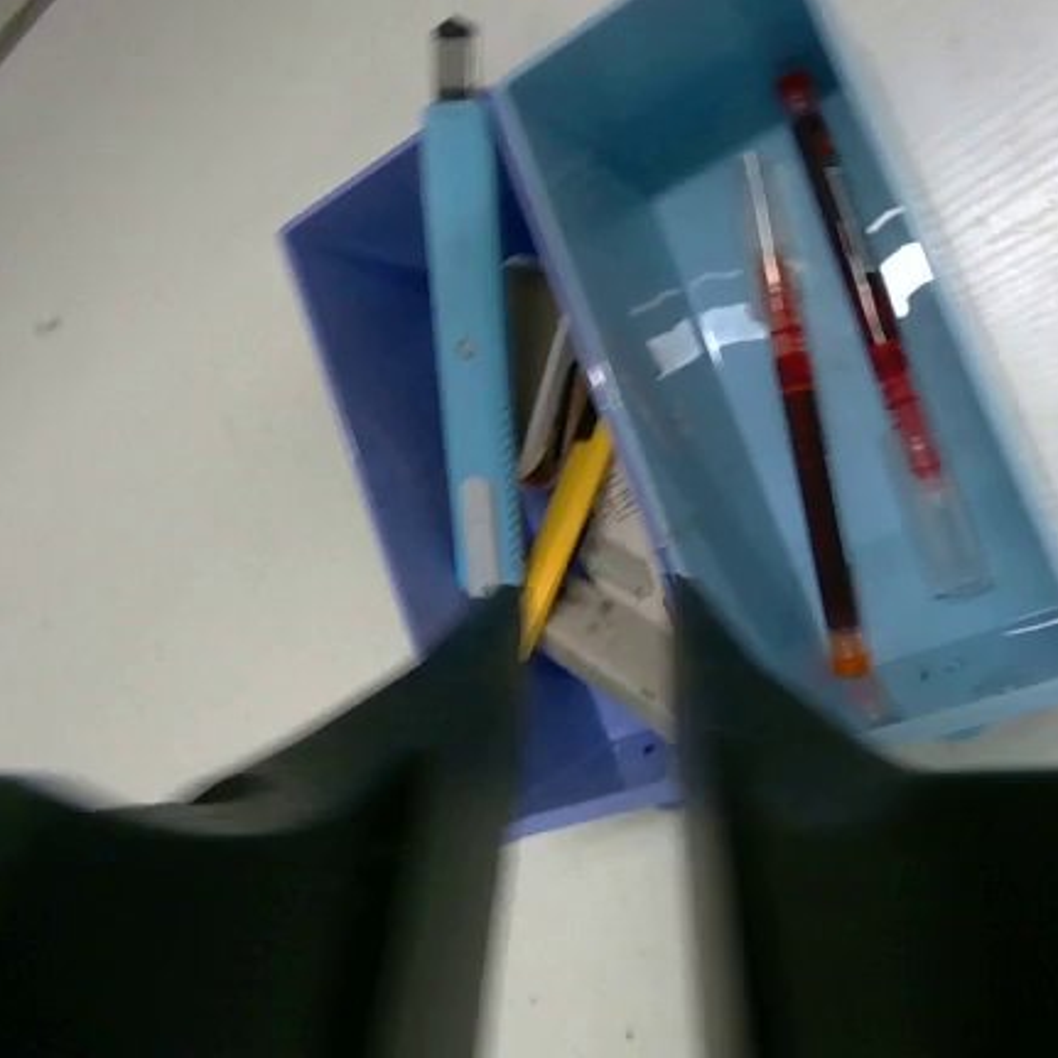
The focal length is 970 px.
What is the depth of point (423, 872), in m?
0.07
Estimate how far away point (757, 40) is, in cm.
23.3
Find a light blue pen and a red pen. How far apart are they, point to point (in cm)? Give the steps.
Light blue pen: at (460, 180), depth ~ 22.5 cm
Red pen: at (951, 553), depth ~ 24.6 cm
Gap in the image plane ~ 15.0 cm
Depth gap = 24.6 - 22.5 = 2.1 cm
Distance = sqrt(gap in the image plane**2 + depth gap**2) = sqrt(15.0**2 + 2.1**2) = 15.1 cm
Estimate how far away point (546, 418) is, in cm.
25.9
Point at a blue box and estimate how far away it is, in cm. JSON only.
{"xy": [629, 123], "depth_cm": 25.1}
